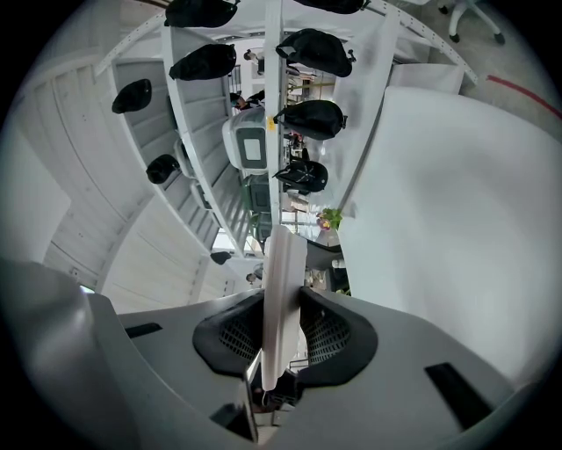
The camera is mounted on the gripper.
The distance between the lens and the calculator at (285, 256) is 0.094 m.
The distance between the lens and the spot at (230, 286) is 3.884 m.
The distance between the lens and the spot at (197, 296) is 2.315 m.
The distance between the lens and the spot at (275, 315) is 0.083 m.
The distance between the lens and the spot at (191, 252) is 2.489 m.
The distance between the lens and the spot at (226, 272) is 3.830 m.
